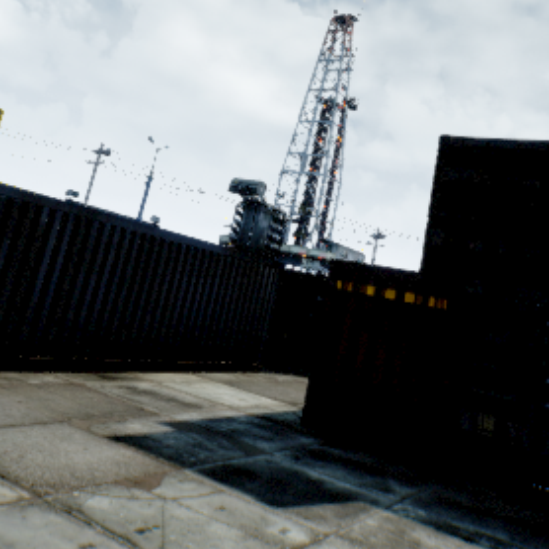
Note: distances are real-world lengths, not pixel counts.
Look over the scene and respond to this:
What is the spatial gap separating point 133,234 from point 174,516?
7728 millimetres

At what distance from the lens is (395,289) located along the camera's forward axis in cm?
1148

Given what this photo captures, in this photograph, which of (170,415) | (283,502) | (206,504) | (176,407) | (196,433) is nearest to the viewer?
(206,504)

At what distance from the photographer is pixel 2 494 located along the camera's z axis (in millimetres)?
6276

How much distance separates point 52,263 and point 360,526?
23.8 feet

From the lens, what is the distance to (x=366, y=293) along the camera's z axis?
38.6 ft

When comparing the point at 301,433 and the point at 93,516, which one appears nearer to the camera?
the point at 93,516

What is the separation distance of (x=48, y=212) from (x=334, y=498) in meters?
6.91

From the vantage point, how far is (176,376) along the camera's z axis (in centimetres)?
1487

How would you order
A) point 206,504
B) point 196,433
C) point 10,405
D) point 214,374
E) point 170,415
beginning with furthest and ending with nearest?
point 214,374 → point 170,415 → point 196,433 → point 10,405 → point 206,504

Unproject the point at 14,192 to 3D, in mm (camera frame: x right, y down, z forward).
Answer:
(-4390, -1449, 10884)

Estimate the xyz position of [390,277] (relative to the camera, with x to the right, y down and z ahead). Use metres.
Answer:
(2.10, -0.01, 11.56)

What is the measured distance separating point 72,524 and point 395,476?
5275mm

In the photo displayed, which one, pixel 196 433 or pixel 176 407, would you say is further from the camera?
pixel 176 407

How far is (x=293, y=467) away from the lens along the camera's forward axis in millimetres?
9246

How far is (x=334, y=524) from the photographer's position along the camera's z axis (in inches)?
288

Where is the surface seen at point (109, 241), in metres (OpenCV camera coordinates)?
(-3.26, -0.73, 12.91)

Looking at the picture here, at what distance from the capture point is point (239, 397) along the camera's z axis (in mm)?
13766

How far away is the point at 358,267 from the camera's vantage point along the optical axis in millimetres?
11901

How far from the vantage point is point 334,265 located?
12.2 metres

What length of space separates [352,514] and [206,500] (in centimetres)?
169

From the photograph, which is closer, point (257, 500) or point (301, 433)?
point (257, 500)

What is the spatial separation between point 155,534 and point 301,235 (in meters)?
62.0
